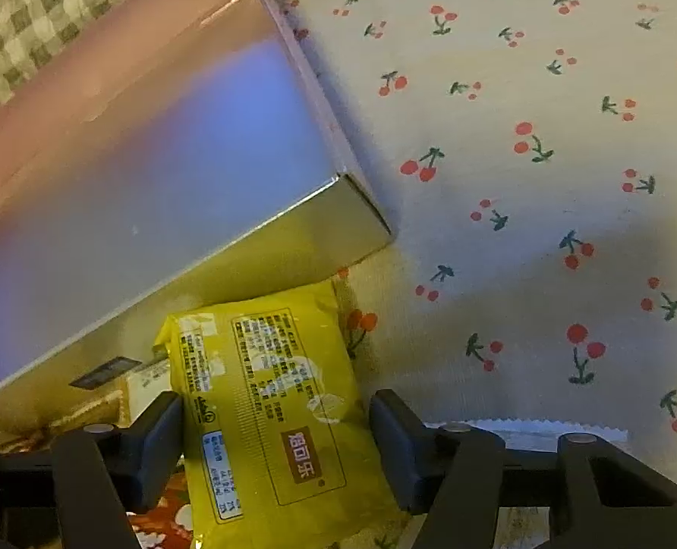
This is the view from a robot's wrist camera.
1. Of pixel (261, 49) and pixel (541, 329), which one is farther from the camera? Reply in plain English.
Of pixel (541, 329) and pixel (261, 49), the one with the larger depth is pixel (261, 49).
2. Estimate the distance from the camera to pixel (215, 214). Reply in plain English.
In camera coordinates, pixel (215, 214) has a depth of 24.5 cm.
3. i need the depth for pixel (618, 463)
Reply in plain English.
In this image, the depth of pixel (618, 463) is roughly 8.0 cm.
4. Which is the more faraway one, pixel (146, 29) or pixel (492, 31)? Reply in plain English.
From the camera's viewpoint, the farther of pixel (146, 29) and pixel (492, 31) is pixel (146, 29).
